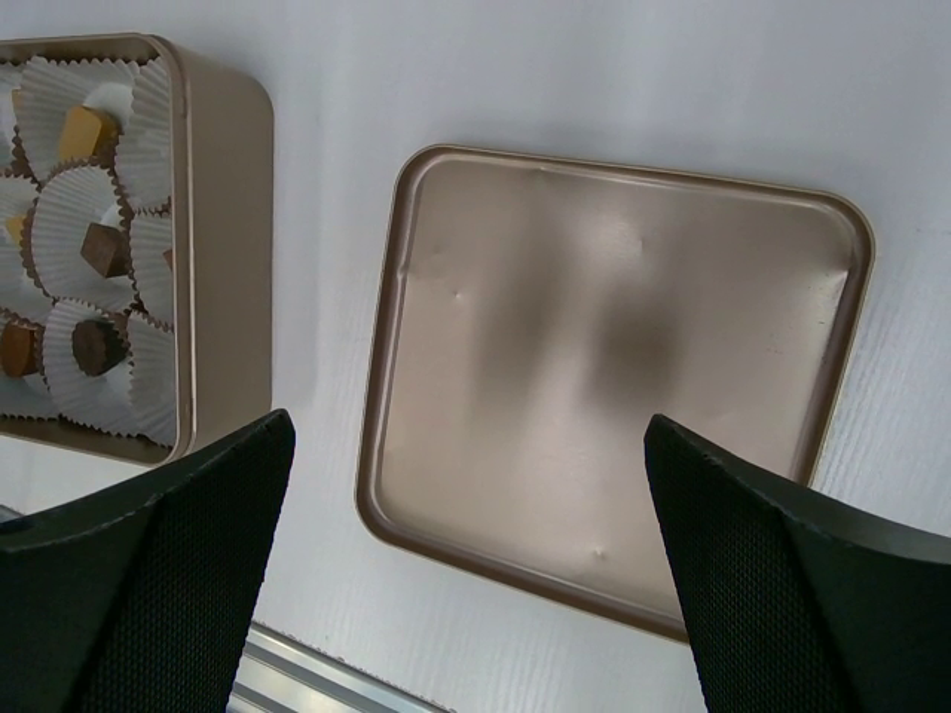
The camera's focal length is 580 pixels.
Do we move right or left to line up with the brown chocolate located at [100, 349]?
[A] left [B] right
A
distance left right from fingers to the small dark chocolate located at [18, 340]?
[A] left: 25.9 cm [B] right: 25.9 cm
A
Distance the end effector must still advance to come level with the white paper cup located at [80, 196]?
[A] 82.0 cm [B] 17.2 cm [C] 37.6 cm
B
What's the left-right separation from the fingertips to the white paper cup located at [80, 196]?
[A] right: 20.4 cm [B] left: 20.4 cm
B
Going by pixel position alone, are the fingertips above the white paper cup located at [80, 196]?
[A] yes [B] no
B
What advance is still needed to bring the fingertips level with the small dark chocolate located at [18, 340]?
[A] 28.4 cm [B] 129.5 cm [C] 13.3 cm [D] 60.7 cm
C
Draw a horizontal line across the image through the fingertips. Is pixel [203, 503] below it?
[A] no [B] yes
B
